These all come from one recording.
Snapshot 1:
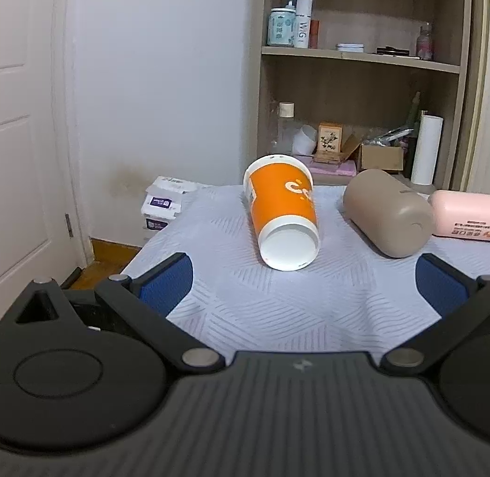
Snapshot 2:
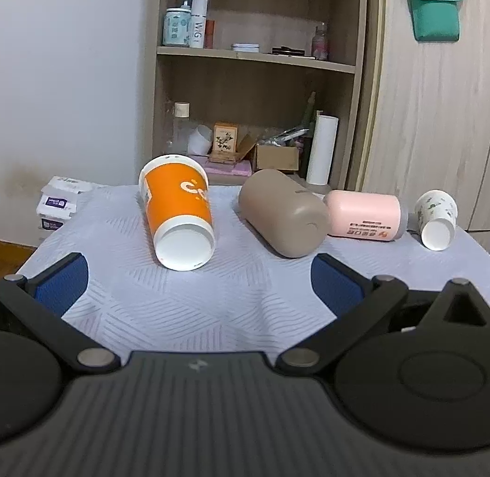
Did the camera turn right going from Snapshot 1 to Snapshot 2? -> yes
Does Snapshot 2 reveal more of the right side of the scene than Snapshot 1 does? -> yes
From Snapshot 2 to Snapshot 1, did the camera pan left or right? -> left
